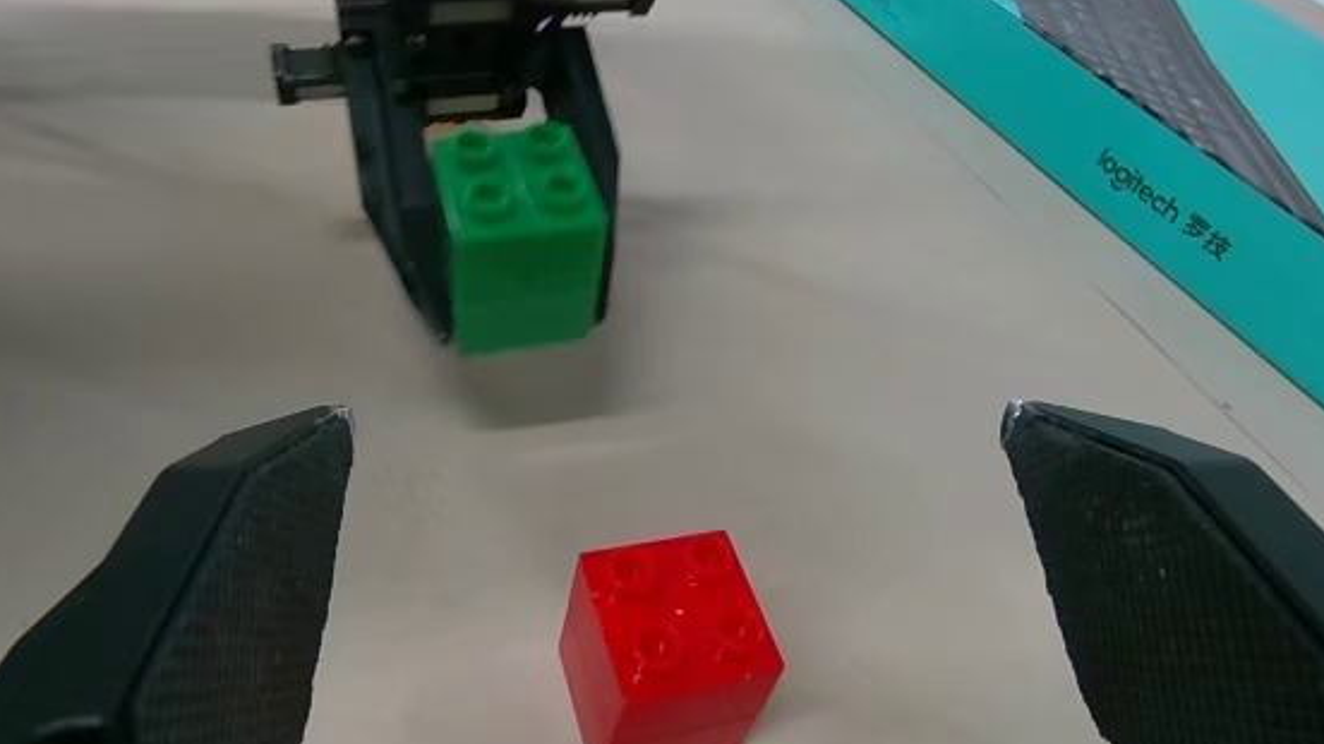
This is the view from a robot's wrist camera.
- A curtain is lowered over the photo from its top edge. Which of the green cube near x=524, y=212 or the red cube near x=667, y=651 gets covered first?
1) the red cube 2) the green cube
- 2) the green cube
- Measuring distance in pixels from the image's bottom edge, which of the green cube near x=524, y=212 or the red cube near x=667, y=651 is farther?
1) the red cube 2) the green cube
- 2) the green cube
